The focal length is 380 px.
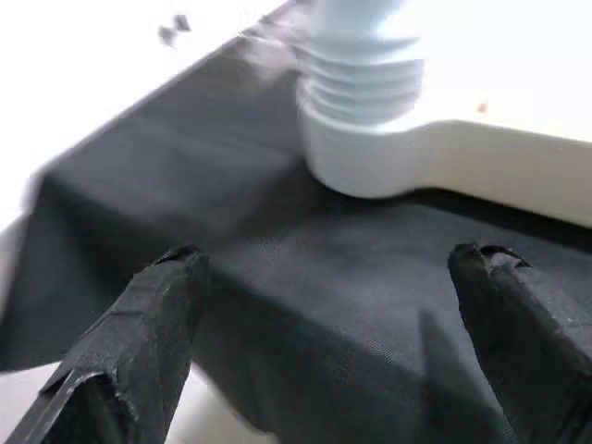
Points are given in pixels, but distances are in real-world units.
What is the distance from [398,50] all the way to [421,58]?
1.1 centimetres

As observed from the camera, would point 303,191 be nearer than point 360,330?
No

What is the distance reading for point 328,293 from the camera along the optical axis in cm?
13.3

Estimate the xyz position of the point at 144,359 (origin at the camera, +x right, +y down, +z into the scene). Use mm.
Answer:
(-27, 25, 65)

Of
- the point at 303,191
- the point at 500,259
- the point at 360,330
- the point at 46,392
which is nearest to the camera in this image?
the point at 46,392

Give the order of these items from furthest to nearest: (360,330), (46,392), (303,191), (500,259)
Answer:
(303,191)
(360,330)
(500,259)
(46,392)

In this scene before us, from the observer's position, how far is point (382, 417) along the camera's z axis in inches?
4.62

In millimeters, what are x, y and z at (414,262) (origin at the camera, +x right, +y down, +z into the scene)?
(45, 17, 143)

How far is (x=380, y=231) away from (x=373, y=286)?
1.10 inches

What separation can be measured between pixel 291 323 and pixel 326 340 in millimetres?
14

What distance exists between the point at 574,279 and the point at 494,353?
0.065 meters

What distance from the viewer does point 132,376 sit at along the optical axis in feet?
0.200

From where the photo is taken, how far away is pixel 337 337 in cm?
12.2

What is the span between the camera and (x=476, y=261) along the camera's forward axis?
8.8 cm

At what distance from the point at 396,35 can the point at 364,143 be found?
4.1cm

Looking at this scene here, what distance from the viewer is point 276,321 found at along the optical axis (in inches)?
5.25

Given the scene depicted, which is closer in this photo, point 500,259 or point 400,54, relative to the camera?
point 500,259

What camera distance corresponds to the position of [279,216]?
0.164 m

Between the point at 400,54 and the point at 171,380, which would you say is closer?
the point at 171,380

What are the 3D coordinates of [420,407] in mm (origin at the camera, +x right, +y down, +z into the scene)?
(36, 56, 110)

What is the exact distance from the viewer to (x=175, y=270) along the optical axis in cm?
8.5

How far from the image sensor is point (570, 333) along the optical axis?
6.2 cm

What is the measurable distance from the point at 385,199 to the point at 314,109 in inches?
1.98
